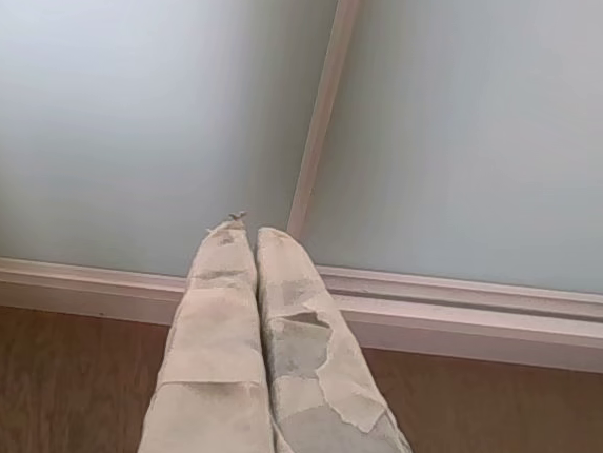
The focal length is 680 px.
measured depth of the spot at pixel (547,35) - 536 mm
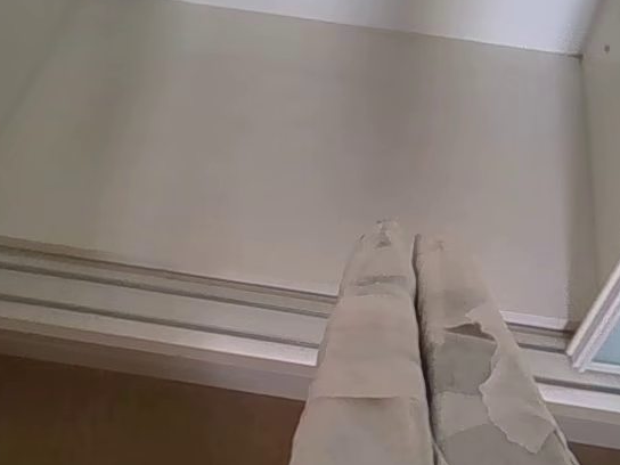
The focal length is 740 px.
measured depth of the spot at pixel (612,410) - 735 mm
